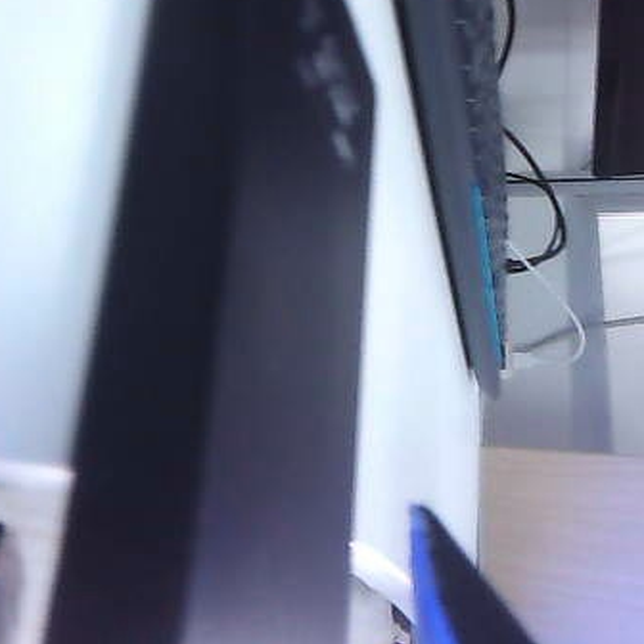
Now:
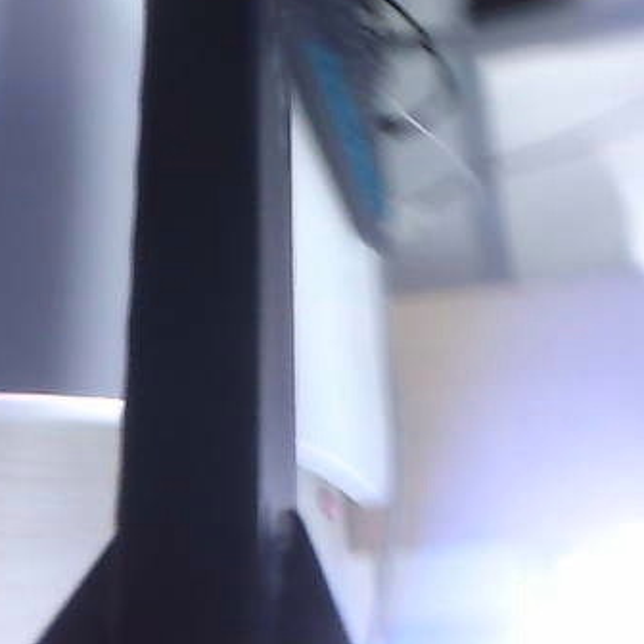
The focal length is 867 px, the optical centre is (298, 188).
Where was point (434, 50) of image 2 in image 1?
[549, 197]
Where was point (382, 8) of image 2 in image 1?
[502, 149]
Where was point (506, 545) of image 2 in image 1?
out of view
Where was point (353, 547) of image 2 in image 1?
out of view
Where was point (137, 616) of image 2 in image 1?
on the gripper
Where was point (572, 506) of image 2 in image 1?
out of view
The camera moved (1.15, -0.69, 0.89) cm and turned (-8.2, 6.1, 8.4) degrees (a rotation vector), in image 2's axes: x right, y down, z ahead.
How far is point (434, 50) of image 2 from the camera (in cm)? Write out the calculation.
In image 1: (549, 197)
Lens distortion: small
Without the rotation = (549, 197) rotated by (8.2, -6.1, -8.4) degrees = (444, 44)
Parallax in x = 444 - 434 = 10 px
Pixels from centre = 444 - 298 = 146 px
Depth = (focal length * move right - pixels from centre * move ahead) / parallax = (867 * 1.15 - 146 * 0.89) / 10 = (997.05 - 129.94) / 10 = 867.11 / 10 = 86.7 cm
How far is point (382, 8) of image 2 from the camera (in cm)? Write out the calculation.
In image 1: (502, 149)
Lens distortion: small
Without the rotation = (502, 149) rotated by (8.2, -6.1, -8.4) degrees = (393, 2)
Parallax in x = 393 - 382 = 11 px
Pixels from centre = 393 - 298 = 95 px
Depth = (focal length * move right - pixels from centre * move ahead) / parallax = (867 * 1.15 - 95 * 0.89) / 11 = (997.05 - 84.55) / 11 = 912.5 / 11 = 83.0 cm
